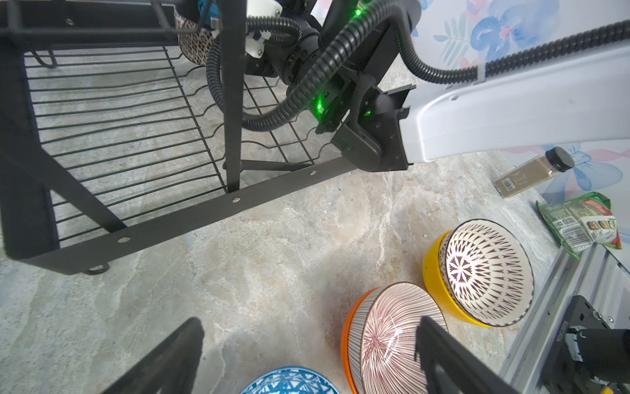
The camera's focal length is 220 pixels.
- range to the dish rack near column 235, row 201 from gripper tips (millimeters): 158
